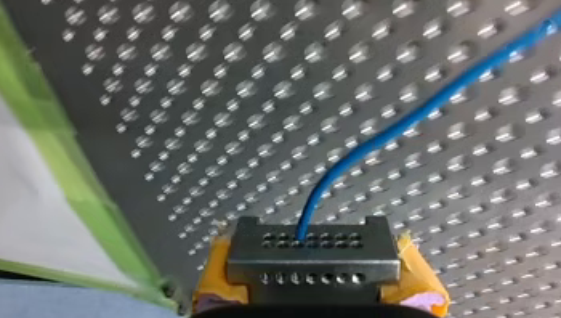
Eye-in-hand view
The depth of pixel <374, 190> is 26.0 centimeters.
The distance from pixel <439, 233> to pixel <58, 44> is 22.9 centimeters.
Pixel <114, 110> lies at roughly 28.6 centimeters from the camera.
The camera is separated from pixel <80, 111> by 29.7 centimeters.
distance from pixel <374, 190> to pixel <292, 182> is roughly 4.8 centimeters
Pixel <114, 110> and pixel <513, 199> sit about 22.2 centimeters from each other.
